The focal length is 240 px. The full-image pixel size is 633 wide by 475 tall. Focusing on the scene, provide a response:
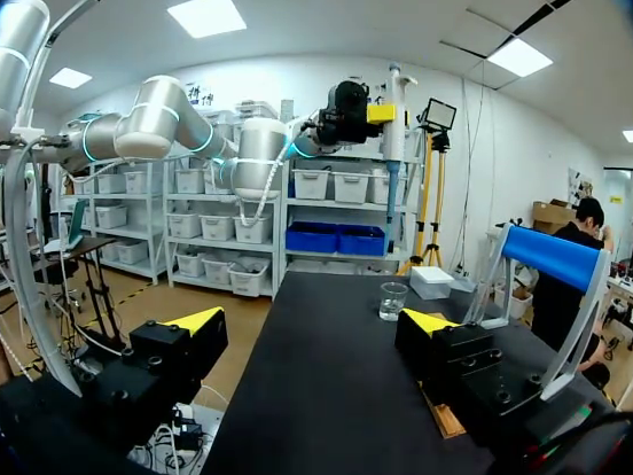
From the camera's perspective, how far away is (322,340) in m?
0.481

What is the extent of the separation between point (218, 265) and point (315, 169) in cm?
131.6

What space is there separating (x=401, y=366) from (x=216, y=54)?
3.196 metres

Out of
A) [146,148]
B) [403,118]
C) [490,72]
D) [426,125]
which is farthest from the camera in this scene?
[490,72]

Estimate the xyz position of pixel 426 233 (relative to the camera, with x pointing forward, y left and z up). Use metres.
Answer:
(2.445, -1.191, 0.035)

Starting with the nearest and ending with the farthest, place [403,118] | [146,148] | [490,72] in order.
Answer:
1. [403,118]
2. [146,148]
3. [490,72]

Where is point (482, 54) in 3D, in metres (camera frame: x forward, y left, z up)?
(1.493, -1.734, 1.857)

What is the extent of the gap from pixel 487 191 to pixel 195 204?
3.451m

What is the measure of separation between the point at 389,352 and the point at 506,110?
3.513m

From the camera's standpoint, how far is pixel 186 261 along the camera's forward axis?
216.9 cm

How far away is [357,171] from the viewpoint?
226.7 centimetres

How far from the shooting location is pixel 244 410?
276 millimetres

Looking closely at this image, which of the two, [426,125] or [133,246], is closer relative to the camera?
[426,125]

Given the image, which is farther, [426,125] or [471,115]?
[471,115]

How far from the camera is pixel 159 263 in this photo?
229.0 cm

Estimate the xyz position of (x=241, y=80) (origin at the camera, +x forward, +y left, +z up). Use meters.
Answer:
(2.246, 0.858, 1.779)

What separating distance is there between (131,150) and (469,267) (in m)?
3.203

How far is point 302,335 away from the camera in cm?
49.1

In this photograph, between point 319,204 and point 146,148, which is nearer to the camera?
point 146,148

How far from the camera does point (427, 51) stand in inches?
70.04

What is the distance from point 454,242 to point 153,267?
335.9 centimetres

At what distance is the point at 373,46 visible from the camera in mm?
1905

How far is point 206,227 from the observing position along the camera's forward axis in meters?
2.060
